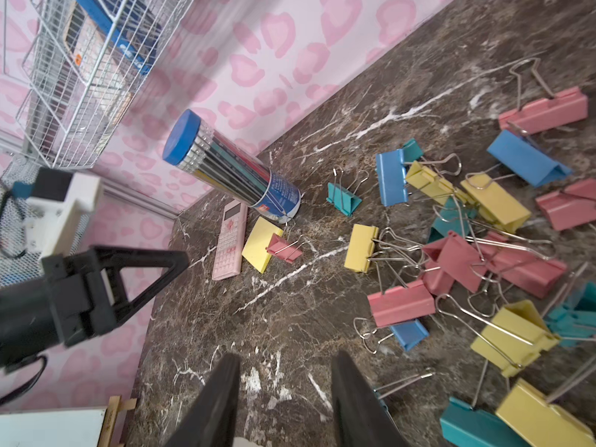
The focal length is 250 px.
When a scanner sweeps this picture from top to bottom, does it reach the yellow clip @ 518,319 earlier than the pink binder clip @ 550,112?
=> no
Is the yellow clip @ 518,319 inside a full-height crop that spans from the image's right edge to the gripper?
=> yes
